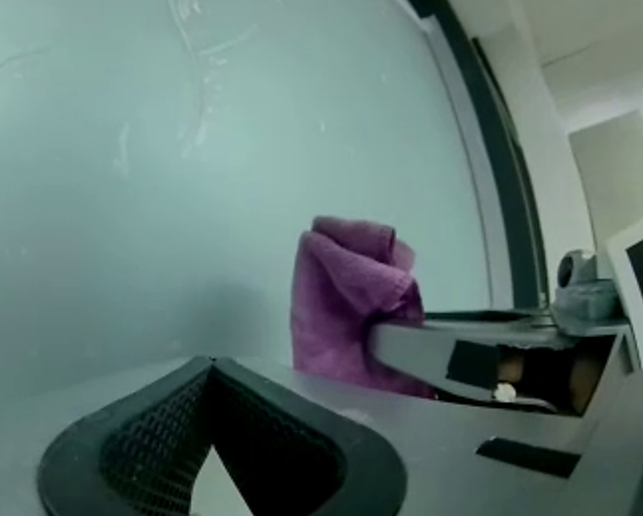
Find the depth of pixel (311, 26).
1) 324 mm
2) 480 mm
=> 1
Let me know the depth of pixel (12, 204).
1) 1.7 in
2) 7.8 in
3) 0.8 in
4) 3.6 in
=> 4
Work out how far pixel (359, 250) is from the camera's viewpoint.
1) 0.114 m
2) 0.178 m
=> 2
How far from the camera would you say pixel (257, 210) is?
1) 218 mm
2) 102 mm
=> 1
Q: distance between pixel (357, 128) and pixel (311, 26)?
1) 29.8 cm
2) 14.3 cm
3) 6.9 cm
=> 2
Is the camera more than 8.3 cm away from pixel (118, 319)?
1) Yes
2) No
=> 1
